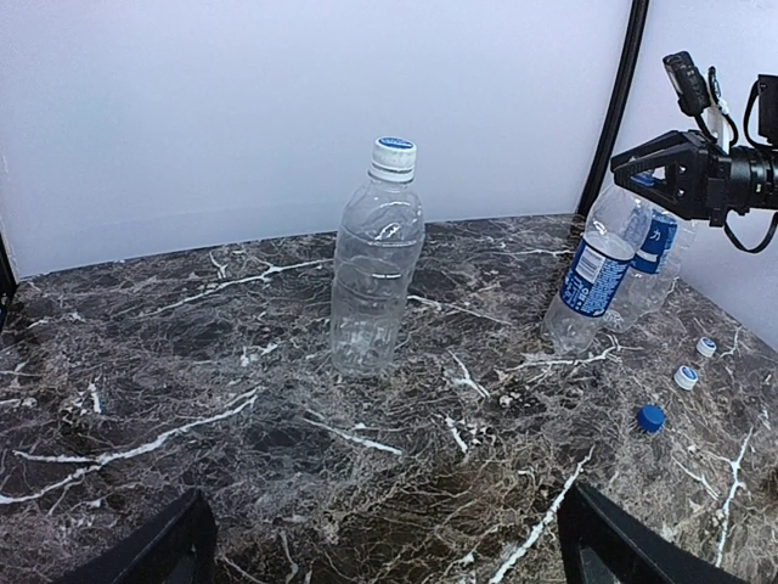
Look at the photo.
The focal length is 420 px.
The blue cap at (649, 416) is fixed in place; which horizontal direction should the bottle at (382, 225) be shifted to reach it?
=> Right
On screen, must the bottle move down or up to reach the blue cap at (649, 416)?
=> Down
